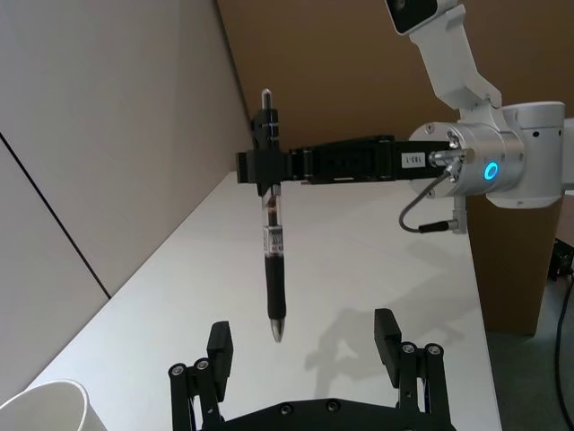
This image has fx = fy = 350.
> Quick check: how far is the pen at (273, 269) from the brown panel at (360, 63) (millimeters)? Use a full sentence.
The straight-line distance between the pen at (273, 269) and the brown panel at (360, 63) is 689 millimeters.
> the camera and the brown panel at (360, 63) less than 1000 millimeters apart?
yes
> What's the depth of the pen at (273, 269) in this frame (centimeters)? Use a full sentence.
The camera is separated from the pen at (273, 269) by 21 centimeters.
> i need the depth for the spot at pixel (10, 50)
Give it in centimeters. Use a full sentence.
From the lens, the spot at pixel (10, 50) is about 42 centimeters away.
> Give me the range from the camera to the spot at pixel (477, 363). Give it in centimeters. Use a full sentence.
The camera is separated from the spot at pixel (477, 363) by 35 centimeters.
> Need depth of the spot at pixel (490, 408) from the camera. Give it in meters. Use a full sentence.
From the viewpoint of this photo, the spot at pixel (490, 408) is 0.31 meters away.
